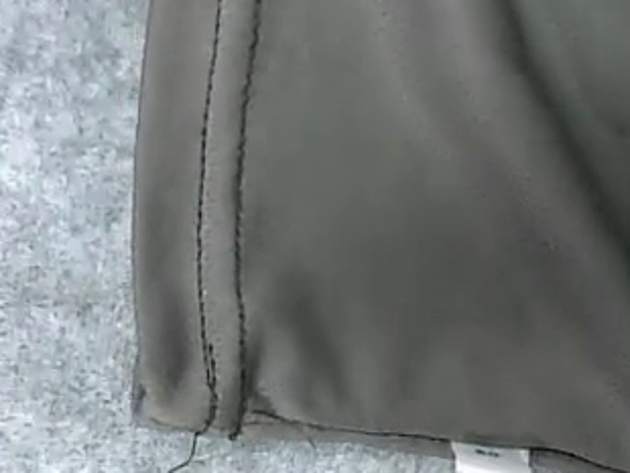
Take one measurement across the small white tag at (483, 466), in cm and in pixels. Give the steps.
Real span ≈ 1.6 cm
Edge pixels: (454, 463), (531, 471)
Apparent span = sqrt((531 - 454)^2 + (471 - 463)^2) = 77 px
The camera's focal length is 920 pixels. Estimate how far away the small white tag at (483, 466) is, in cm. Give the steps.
Distance = focal length * real span / apparent span = 920 * 1.6 / 77 = 19.1 cm
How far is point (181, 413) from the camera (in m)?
0.185
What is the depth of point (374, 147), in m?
0.172
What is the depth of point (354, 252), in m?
0.178
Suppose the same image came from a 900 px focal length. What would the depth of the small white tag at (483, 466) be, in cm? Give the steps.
Distance = focal length * real span / apparent span = 900 * 1.6 / 77 = 18.7 cm
